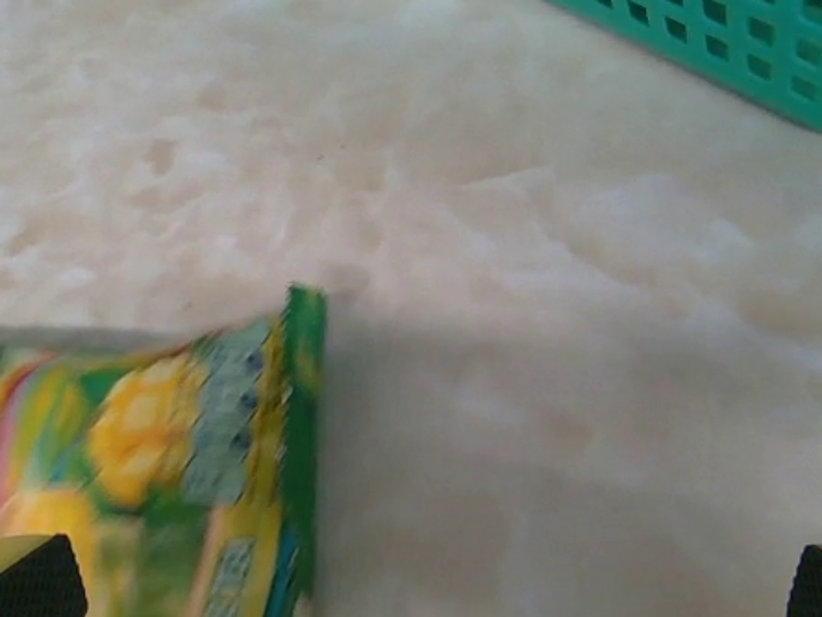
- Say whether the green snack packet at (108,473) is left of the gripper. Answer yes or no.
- Yes
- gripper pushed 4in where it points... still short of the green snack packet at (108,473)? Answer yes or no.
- No
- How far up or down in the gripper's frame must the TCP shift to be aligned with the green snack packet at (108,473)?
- Down 0.9in
